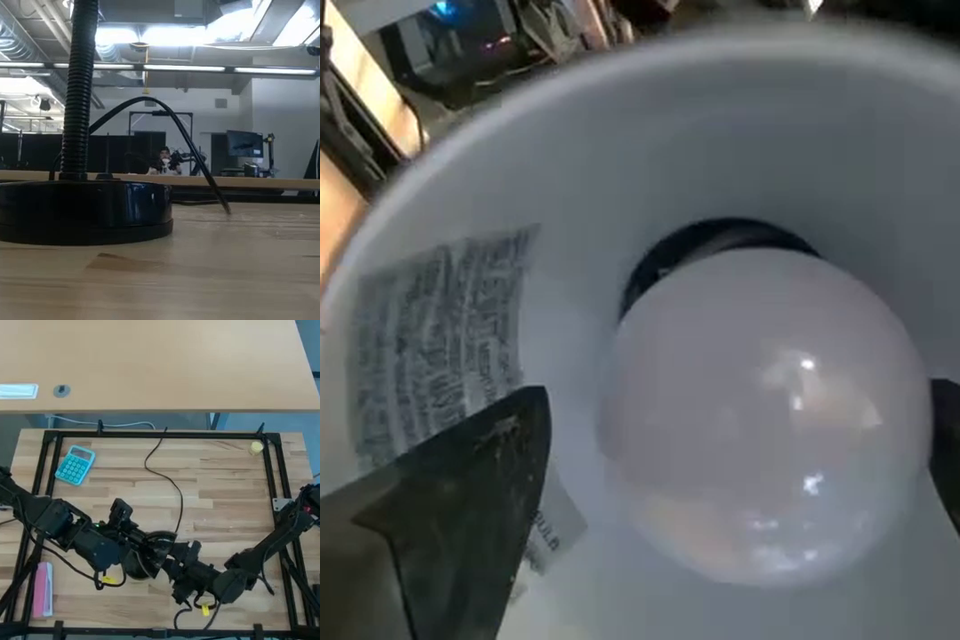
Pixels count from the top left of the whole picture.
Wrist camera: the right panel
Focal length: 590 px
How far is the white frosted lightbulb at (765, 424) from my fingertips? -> 2 cm
